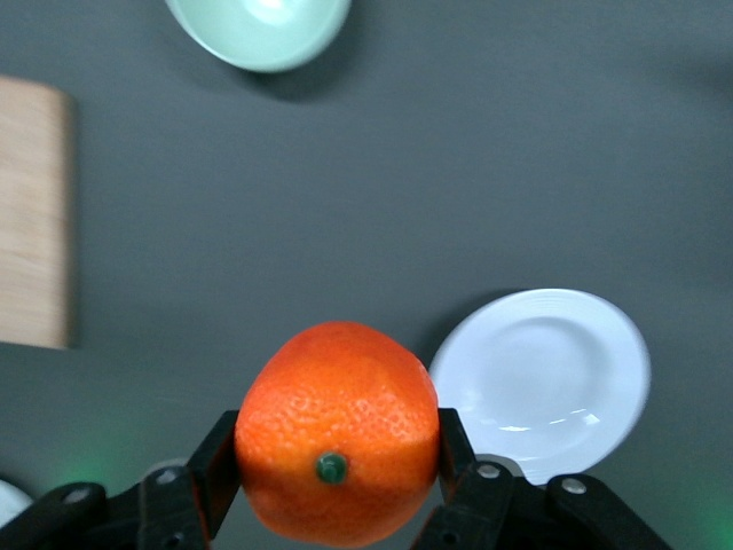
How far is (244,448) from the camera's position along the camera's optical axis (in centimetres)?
13.3

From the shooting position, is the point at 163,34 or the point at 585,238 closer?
the point at 163,34

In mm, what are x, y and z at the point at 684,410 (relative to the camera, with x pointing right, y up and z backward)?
(354, -147, -495)

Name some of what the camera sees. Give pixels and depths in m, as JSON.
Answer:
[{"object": "orange", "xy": [338, 431], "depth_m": 0.127}]

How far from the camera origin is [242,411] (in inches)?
5.54

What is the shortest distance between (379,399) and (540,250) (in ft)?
1.159

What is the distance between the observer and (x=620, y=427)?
1.532 ft

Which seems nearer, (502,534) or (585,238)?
(502,534)

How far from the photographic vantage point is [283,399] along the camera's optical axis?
0.132 meters

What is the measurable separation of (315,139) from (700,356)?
465 mm

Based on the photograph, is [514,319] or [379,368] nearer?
[379,368]

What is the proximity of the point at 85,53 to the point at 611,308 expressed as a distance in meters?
0.530

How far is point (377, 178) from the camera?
41.3 cm

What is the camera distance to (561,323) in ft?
1.438

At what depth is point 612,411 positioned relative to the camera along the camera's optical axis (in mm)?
464

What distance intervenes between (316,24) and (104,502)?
0.356m

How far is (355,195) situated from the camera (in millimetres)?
417

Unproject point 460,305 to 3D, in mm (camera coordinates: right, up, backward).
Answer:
(92, -26, -450)
